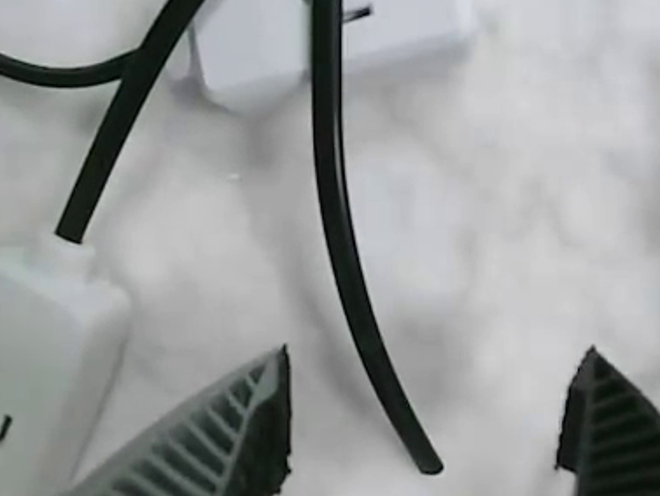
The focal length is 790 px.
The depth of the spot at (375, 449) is 14 cm.
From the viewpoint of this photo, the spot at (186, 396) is 15 cm away.
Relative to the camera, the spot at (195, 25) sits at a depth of 12 cm.
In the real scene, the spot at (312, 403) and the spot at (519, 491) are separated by 4 cm, point to point.
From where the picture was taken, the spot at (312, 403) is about 14 cm away.
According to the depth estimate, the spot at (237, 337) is 14 cm from the camera.
